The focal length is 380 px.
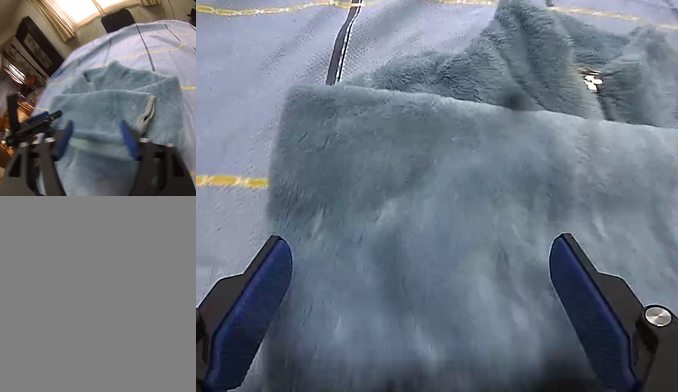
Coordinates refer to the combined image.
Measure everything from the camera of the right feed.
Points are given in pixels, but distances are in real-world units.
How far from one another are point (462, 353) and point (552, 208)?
0.235 feet

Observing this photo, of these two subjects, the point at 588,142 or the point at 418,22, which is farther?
the point at 418,22

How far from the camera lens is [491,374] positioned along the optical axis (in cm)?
11.0

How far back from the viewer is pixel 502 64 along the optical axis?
0.195 m

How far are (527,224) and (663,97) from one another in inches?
5.75

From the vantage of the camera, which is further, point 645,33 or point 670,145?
point 645,33

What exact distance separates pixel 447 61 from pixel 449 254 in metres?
0.113

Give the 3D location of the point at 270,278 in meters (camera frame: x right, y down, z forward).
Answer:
(-0.047, 0.025, 0.098)

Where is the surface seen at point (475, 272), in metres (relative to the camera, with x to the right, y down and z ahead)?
(0.014, 0.027, 0.131)

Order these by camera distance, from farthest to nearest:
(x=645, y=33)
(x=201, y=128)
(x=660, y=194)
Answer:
(x=645, y=33)
(x=201, y=128)
(x=660, y=194)

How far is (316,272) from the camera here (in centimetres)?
13.3

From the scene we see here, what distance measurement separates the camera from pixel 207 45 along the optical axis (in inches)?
8.63

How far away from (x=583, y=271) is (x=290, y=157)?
0.127 m

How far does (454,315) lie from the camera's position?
12.0 cm

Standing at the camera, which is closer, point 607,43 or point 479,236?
point 479,236

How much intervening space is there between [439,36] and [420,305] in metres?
0.186

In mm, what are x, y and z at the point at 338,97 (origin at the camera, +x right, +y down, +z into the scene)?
(-46, -45, 165)

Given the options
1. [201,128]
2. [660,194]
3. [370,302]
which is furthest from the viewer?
[201,128]

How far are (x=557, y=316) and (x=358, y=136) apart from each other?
0.108 m

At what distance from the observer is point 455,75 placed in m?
0.191

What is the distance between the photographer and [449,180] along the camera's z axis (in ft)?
0.502

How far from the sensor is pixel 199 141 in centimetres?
18.1

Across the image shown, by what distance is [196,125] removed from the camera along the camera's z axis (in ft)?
0.608
